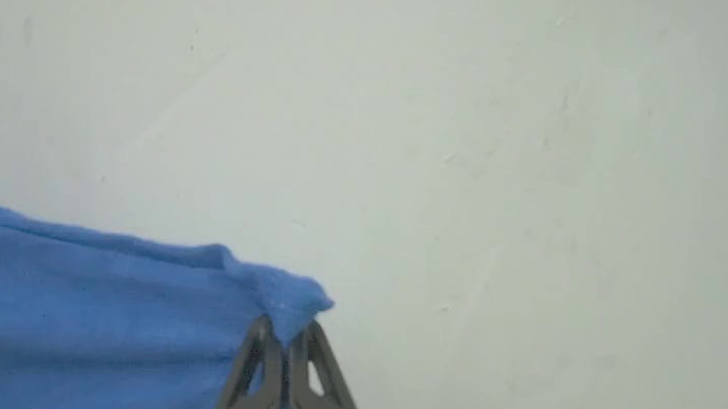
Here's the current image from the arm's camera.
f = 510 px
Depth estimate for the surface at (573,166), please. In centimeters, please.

About 20.5cm.

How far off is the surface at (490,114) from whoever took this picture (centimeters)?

It's about 19.5cm away.

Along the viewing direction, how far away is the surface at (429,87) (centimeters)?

I'd estimate 19.1cm.

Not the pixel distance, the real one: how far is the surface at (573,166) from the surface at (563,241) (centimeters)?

The distance is about 2.9cm.

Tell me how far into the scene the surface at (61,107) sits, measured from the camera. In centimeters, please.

It's roughly 18.6cm from the lens.

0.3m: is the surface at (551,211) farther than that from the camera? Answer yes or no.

No.

